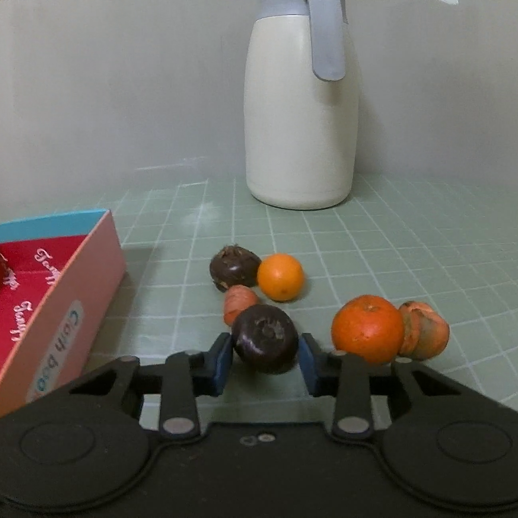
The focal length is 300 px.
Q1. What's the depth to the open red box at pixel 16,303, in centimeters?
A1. That's 18.6 cm.

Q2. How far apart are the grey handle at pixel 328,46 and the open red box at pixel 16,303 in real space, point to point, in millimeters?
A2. Looks like 333 mm.

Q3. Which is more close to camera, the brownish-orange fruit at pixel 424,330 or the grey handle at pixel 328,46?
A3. Looks like the brownish-orange fruit.

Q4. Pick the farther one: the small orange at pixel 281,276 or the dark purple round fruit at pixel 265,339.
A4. I'd go with the small orange.

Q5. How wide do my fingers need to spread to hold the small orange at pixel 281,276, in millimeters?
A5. Close to 31 mm.

